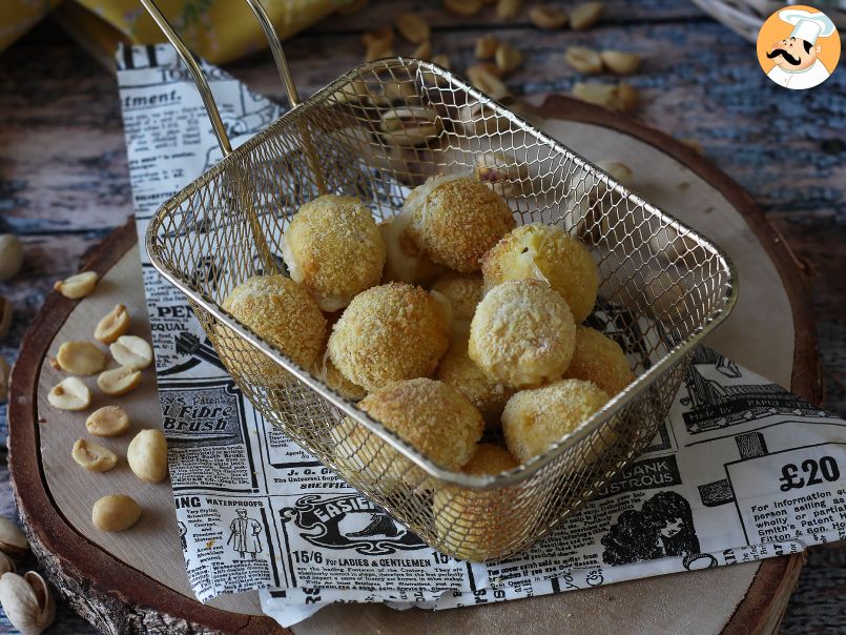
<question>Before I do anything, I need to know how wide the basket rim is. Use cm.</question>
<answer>8.4 centimetres</answer>
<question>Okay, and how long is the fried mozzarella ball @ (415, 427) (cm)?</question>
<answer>3.6 centimetres</answer>
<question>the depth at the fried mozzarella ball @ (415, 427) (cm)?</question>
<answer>35.6 centimetres</answer>
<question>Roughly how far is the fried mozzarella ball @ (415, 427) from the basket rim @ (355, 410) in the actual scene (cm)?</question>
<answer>1.8 centimetres</answer>
